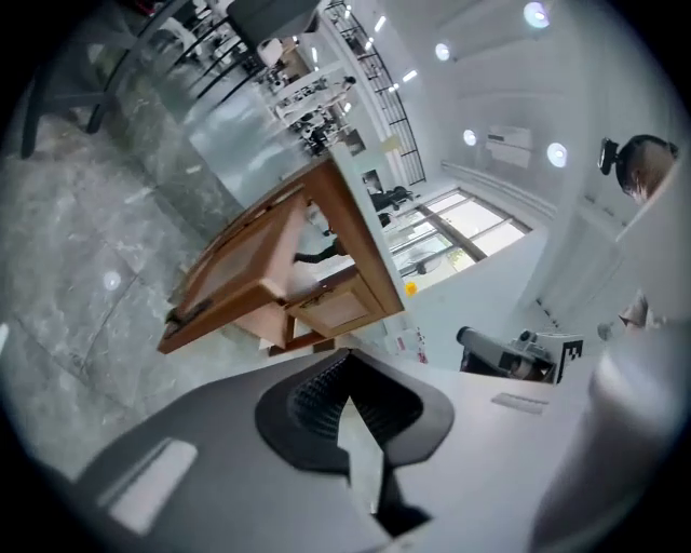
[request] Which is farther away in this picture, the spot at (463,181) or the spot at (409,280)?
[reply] Comparing how far the spot at (463,181) and the spot at (409,280) are from the camera, the farther is the spot at (463,181).
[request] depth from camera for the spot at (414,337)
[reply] In camera coordinates, the spot at (414,337) has a depth of 2.11 meters.
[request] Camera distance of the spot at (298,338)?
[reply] The z-distance from the camera to the spot at (298,338) is 0.76 meters.
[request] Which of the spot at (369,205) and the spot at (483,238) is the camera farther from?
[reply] Of the spot at (369,205) and the spot at (483,238), the one with the larger depth is the spot at (483,238).
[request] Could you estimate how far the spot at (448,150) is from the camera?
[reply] The depth of the spot at (448,150) is 4.67 meters.
